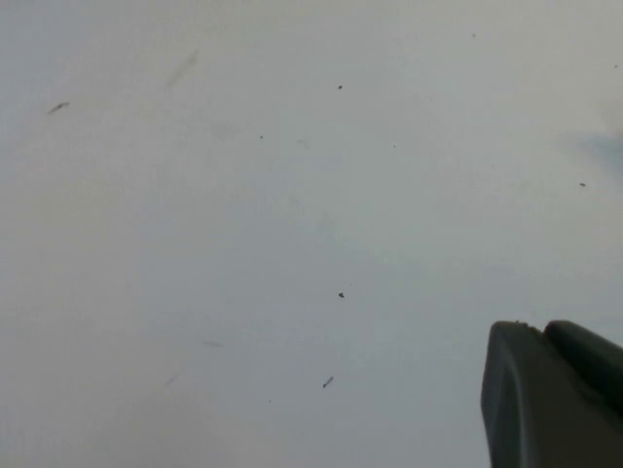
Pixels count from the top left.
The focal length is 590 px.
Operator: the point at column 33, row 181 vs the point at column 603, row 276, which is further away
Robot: The point at column 33, row 181
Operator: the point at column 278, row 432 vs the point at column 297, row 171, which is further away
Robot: The point at column 297, row 171
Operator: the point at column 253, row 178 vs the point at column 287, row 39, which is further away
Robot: The point at column 287, row 39
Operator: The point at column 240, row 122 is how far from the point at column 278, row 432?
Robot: 23.3 centimeters
